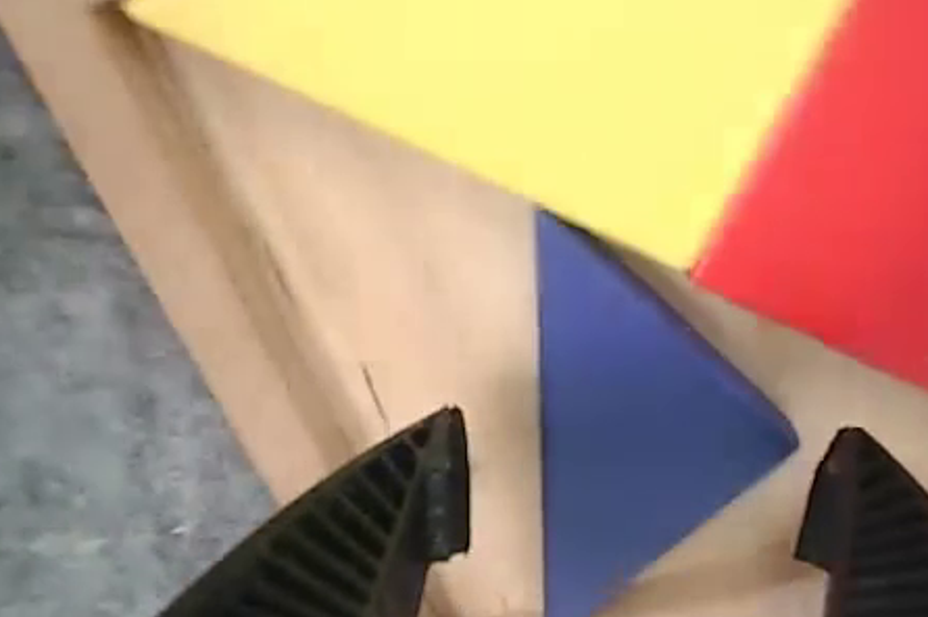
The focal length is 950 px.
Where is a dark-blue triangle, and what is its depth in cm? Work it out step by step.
Position in the image: (660, 434)
Edge pixels: (542, 424), (784, 418)
Apparent size = sqrt((784 - 542)^2 + (424 - 418)^2) = 242 px
Physical size: about 3.4 cm
Distance from the camera = focal length * physical size / apparent size = 950 * 3.4 / 242 = 13.3 cm
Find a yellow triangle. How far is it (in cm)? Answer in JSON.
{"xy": [587, 13], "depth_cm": 10.8}
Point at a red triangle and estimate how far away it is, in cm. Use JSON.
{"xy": [924, 219], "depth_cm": 12.1}
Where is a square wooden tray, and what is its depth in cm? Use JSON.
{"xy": [340, 278], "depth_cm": 13.1}
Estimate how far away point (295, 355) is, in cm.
13.3
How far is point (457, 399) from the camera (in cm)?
14.0
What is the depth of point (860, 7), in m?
0.109
